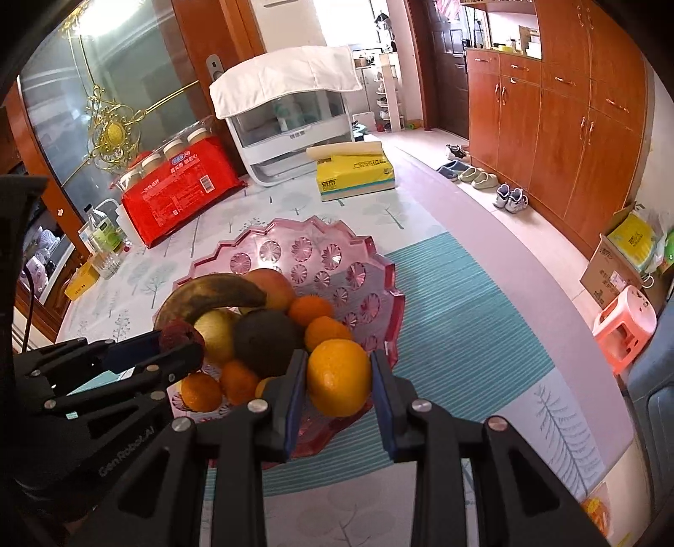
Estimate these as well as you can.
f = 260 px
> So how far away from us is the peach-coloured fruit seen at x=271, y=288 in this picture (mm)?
244 millimetres
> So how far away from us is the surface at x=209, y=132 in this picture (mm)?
496 millimetres
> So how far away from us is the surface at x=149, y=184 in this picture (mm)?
447 millimetres
